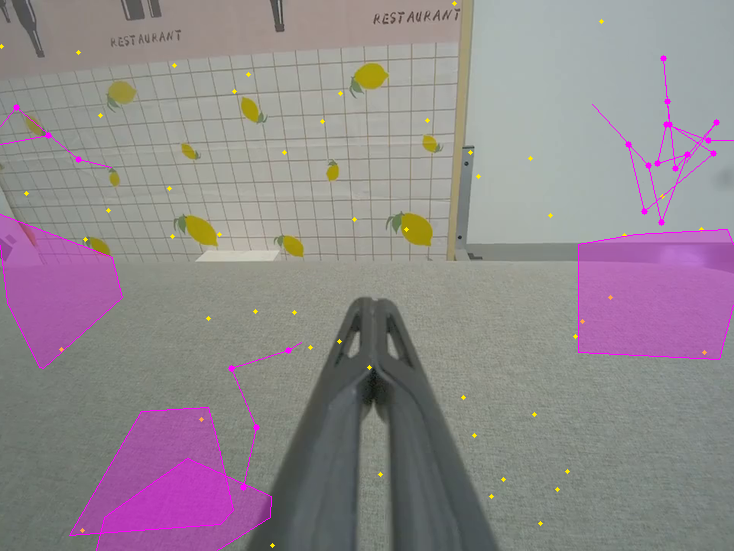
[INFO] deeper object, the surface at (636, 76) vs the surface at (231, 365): surface at (636, 76)
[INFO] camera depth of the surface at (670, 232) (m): 1.082
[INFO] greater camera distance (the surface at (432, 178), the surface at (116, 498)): surface at (432, 178)
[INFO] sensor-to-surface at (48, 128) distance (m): 0.930
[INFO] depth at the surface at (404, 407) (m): 0.073
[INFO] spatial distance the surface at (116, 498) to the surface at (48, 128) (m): 1.102
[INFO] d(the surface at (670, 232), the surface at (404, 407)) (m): 1.336
